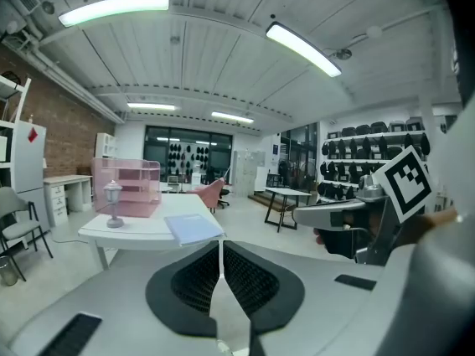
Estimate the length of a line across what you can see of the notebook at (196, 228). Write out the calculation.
Physical size ≈ 21.3 cm
Opposite edges: (170, 231), (219, 226)
Size in pixels = √((219 − 170)² + (231 − 226)²) = 49 px
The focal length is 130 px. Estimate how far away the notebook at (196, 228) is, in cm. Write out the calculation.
Depth = focal length × physical size ÷ size in pixels = 130 × 21.3 ÷ 49 = 56.5 cm
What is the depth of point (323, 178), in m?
2.221
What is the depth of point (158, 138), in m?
4.475
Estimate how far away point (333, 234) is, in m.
0.140
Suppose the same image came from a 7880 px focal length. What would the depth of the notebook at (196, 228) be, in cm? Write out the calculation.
Depth = focal length × physical size ÷ size in pixels = 7880 × 21.3 ÷ 49 = 3425.4 cm
